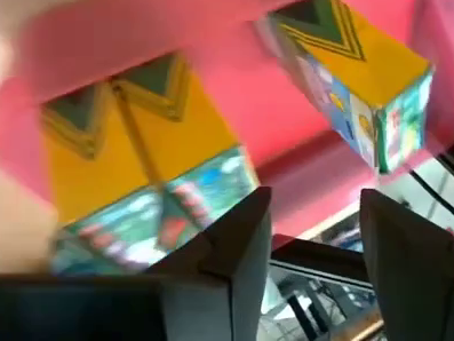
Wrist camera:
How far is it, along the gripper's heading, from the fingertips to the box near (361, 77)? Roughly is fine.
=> 0.03 metres
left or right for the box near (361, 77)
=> right
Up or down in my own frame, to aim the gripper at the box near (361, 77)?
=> up
